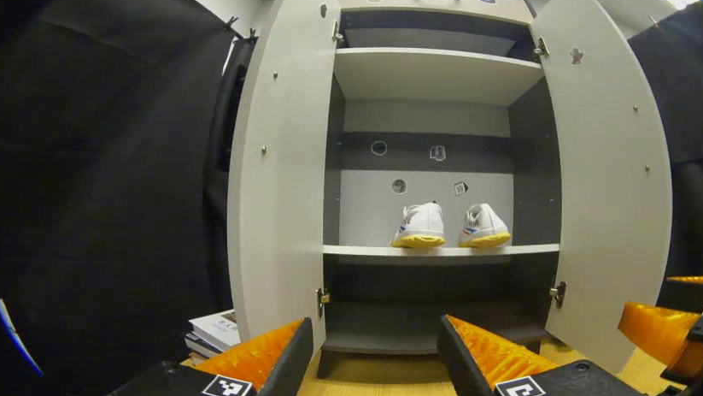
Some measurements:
Q1. Quick one: depth of the point at (280, 385)? A rough figure will do.
A1. Along the camera's viewing axis, the point at (280, 385) is 3 inches out.

Q2. How far is the point at (372, 67) from the shoe cabinet @ (437, 75)? A rough figure will do.
A2. Between the point at (372, 67) and the shoe cabinet @ (437, 75), the distance is 6 inches.

Q3. Is the shoe cabinet @ (437, 75) further back in the scene than the point at (266, 133)? Answer yes or no.
A3. Yes.

